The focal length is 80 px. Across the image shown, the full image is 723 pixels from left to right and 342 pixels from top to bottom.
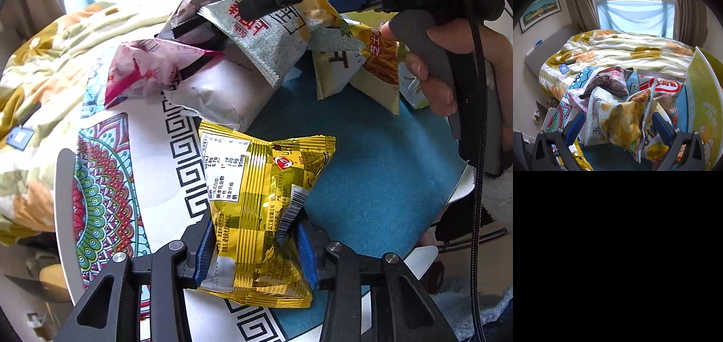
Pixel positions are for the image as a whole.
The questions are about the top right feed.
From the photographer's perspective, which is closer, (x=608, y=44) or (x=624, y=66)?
(x=624, y=66)

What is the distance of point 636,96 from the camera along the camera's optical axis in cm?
9.7

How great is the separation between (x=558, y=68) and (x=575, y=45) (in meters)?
0.352

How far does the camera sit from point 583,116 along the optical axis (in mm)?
97

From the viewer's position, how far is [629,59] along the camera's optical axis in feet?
1.846

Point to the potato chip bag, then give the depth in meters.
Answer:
[624,122], 0.081 meters

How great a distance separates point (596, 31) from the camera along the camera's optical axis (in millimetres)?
876

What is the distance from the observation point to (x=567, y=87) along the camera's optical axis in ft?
1.720

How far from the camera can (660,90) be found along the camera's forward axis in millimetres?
120

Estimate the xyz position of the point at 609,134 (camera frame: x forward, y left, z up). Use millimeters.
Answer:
(90, 11, -56)

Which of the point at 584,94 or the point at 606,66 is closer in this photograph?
the point at 584,94

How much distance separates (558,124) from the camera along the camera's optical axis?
0.180 m

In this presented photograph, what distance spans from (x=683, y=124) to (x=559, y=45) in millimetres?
1350

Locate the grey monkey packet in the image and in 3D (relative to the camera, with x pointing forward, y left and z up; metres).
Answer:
(610,81), at (0.144, 0.014, 0.014)

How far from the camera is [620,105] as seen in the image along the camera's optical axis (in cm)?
8.5

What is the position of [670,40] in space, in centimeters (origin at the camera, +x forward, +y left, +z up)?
(71.5, -65.0, 60.6)

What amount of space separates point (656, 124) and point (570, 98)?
17.8 centimetres

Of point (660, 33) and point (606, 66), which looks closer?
point (606, 66)

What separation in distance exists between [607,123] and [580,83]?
0.218 metres
